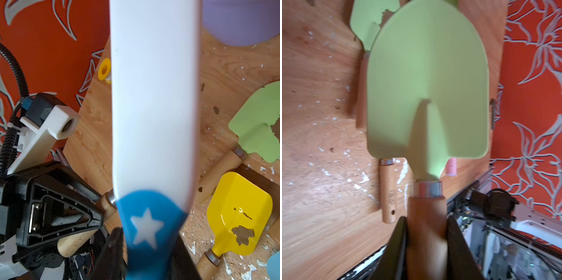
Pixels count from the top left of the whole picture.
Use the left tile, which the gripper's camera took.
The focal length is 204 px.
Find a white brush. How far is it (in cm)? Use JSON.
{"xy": [155, 71], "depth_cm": 6.4}
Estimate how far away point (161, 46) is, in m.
0.06
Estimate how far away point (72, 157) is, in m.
0.61
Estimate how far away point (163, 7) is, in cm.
6.1
